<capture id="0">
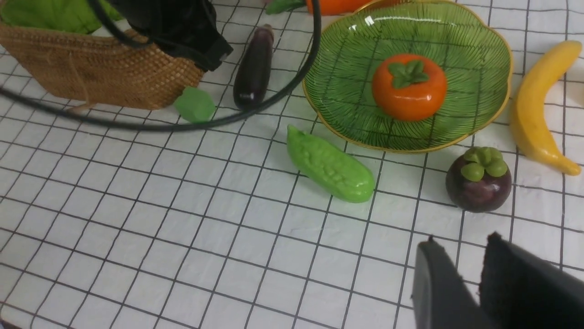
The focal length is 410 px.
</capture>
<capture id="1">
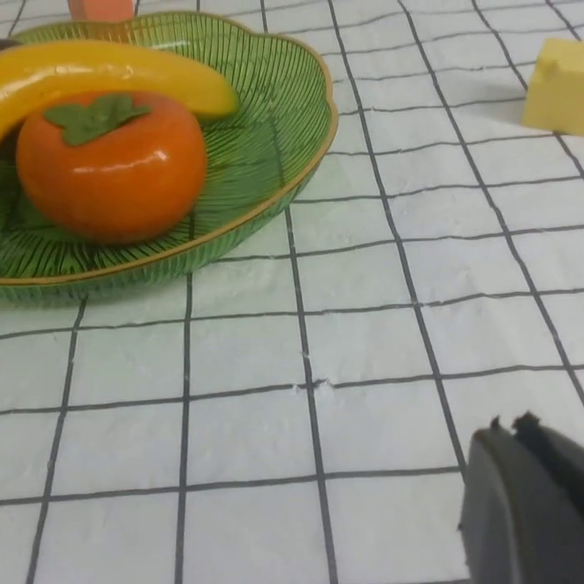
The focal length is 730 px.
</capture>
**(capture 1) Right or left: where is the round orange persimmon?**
left

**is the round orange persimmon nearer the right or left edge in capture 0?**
right

